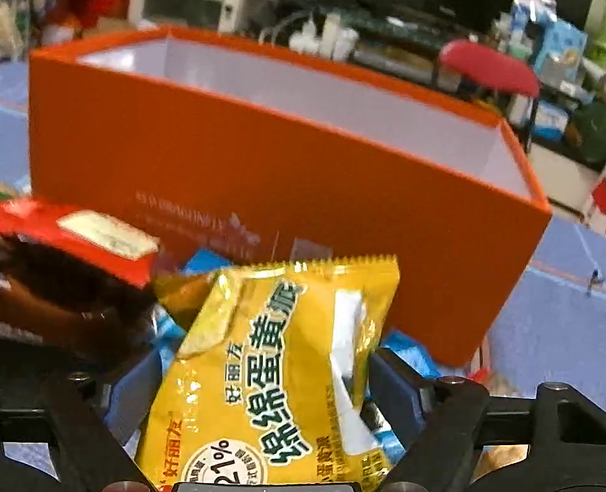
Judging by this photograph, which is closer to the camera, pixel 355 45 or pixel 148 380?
pixel 148 380

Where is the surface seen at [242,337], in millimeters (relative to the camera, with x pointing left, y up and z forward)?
(17, -25, 129)

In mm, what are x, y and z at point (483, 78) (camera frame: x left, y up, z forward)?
(-509, 465, 1202)

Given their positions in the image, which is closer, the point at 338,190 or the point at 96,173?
the point at 338,190

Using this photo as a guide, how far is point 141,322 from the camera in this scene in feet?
0.614

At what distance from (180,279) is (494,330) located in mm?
212

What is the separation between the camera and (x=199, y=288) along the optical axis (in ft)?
0.514

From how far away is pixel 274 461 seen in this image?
11.1cm

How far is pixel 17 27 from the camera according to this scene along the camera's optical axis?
3.844 ft

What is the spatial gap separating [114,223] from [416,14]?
5.608 ft

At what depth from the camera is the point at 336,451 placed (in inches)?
4.40

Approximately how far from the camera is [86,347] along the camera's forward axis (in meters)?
0.165

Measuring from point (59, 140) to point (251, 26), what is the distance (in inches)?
61.74

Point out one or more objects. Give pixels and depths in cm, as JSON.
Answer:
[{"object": "open orange box", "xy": [280, 166], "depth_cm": 21.4}, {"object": "yellow packet", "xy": [286, 375], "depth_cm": 12.1}]

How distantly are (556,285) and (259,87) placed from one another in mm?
294

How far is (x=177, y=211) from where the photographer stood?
24.3 cm

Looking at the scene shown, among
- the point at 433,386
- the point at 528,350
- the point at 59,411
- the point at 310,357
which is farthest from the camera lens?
the point at 528,350

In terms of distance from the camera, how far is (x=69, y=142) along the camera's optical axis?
0.240 meters
